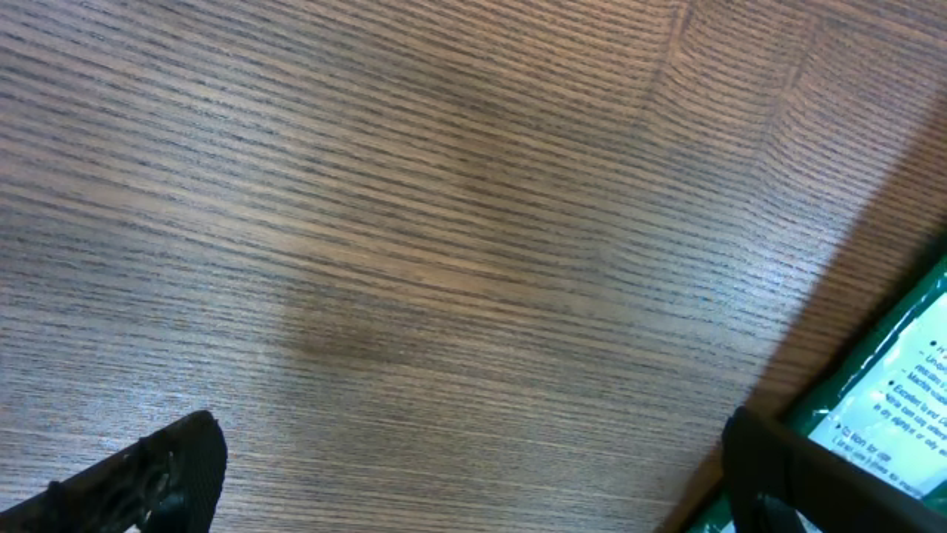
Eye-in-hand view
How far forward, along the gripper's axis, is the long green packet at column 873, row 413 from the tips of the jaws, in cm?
3.9
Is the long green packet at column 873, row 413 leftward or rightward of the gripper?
right
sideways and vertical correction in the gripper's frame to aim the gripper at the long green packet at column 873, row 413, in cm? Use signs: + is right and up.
[12.1, -3.0]
